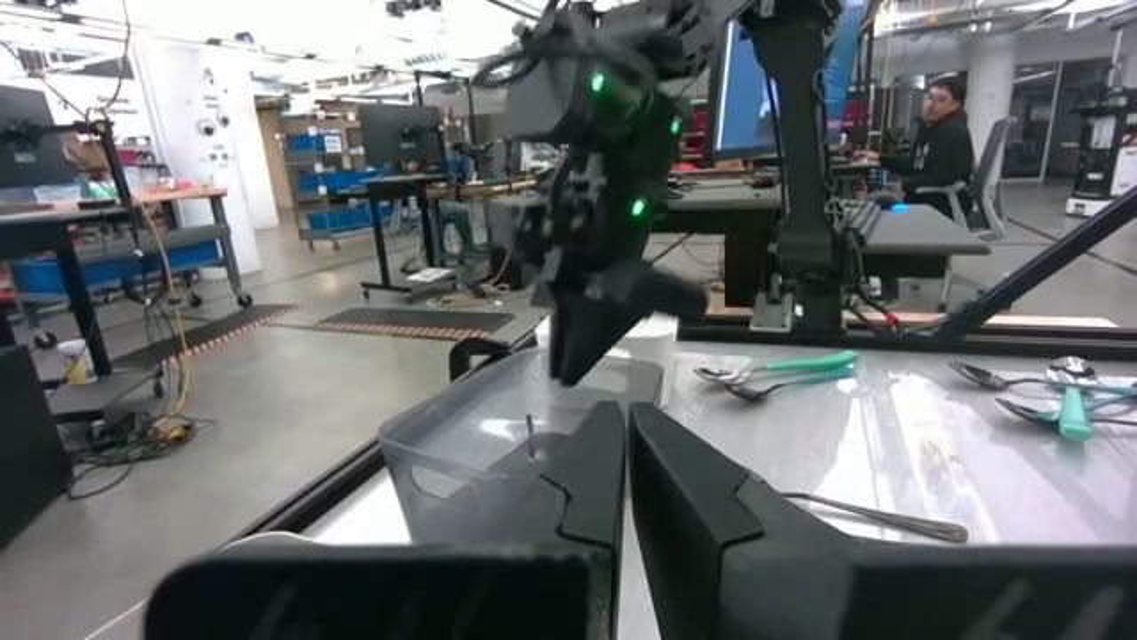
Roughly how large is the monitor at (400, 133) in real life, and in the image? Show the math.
True span ≈ 60.5 cm
Endpoints: (362, 136), (440, 131)
Span in pixels = √((440 - 362)² + (136 - 131)²) = 78 px
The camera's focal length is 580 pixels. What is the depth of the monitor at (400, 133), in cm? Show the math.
Depth = focal length · true span / span in pixels = 580 · 60.5 / 78 = 449.9 cm
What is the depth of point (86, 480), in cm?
221.8
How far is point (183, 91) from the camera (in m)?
5.150
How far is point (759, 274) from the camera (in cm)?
105.2
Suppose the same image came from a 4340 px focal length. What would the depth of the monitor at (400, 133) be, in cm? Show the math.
Depth = focal length · true span / span in pixels = 4340 · 60.5 / 78 = 3366.3 cm
